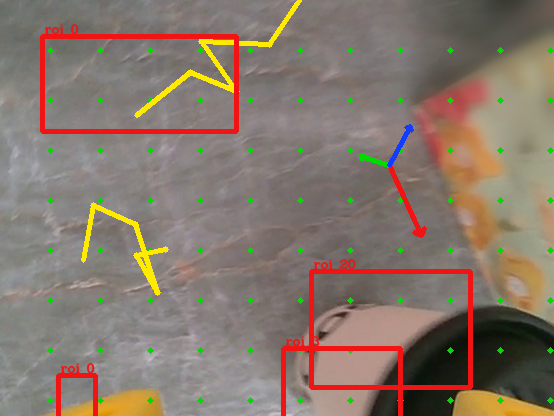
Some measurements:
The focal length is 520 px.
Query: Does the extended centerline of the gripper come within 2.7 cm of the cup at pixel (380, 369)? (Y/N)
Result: N
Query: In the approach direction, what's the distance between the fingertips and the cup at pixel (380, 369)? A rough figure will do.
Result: 6 cm
